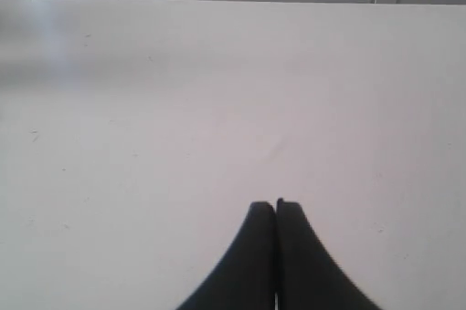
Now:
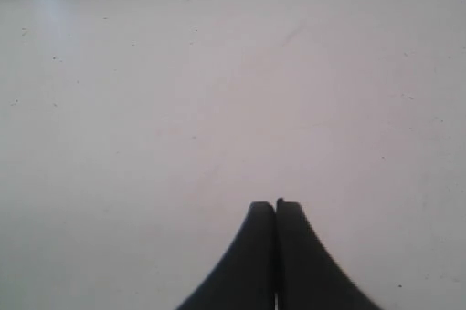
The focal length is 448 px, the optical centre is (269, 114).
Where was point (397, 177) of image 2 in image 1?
out of view
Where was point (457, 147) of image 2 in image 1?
[415, 290]
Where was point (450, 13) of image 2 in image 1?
[422, 126]
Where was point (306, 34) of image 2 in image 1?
[293, 147]
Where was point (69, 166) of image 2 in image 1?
[82, 301]
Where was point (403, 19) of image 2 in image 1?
[380, 133]
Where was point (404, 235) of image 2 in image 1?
out of view
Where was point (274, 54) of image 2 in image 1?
[263, 171]
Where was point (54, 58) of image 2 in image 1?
[65, 170]
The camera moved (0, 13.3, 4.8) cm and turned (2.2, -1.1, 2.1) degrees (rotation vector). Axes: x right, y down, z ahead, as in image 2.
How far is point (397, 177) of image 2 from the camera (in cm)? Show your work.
Match in image 1: out of view, so can't triangulate
Depth by eye ≈ 30.2 cm
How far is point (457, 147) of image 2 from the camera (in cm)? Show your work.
Match in image 1: (415, 290)
Lens distortion: small
With the camera's turn undone = (415, 290) rotated by (-2.2, 1.1, -2.1) degrees = (434, 306)
Disparity in y = 306 − 147 = 159 px
Pixels from centre = 306 − 114 = 192 px
Depth = (focal length × move down − pixels from centre × move ahead) / disparity = (448 × 13.3 − 192 × 4.8) / 159 = (5958.4 − 921.6) / 159 = 5036.8 / 159 = 31.7 cm
